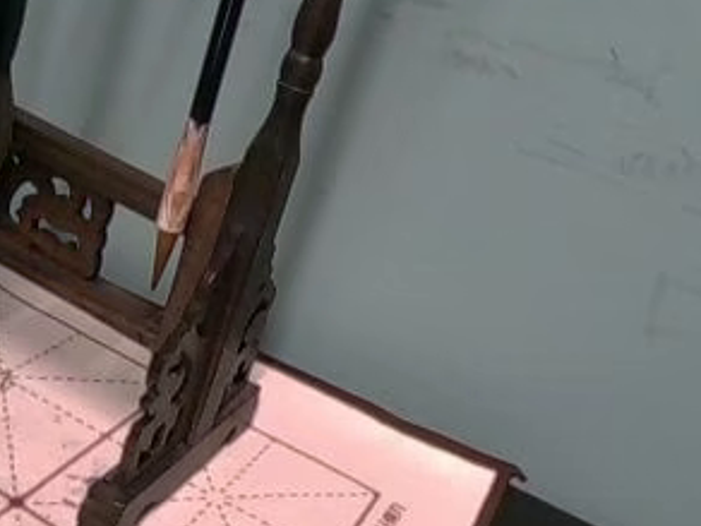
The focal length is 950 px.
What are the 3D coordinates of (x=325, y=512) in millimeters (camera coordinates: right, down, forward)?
(-9, 95, 357)

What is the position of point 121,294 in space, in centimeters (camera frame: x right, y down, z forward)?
(-8.0, 1.1, 33.9)

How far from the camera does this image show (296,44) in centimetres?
28.3

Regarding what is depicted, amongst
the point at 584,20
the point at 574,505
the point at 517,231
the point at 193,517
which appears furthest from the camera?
the point at 574,505

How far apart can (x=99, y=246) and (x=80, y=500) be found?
8.8 cm

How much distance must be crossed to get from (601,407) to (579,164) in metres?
0.107

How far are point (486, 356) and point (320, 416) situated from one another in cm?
7.7

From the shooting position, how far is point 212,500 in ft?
1.131

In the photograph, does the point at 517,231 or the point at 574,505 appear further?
the point at 574,505

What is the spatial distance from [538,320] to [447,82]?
0.352 ft

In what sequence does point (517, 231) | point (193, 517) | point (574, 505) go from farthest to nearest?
point (574, 505) → point (517, 231) → point (193, 517)

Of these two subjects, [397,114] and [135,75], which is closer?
[397,114]

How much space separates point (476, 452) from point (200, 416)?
0.458ft

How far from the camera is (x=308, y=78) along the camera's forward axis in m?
0.284

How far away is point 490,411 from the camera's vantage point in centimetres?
42.2

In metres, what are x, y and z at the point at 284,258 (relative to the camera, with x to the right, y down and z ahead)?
(-0.029, -0.002, 0.434)

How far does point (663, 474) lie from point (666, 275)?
0.091 meters

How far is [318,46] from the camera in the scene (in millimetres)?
283

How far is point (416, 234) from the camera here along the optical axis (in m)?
0.410

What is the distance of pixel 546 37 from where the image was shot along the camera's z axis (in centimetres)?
36.9

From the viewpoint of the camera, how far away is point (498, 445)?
1.397ft

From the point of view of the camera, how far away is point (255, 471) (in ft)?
1.204
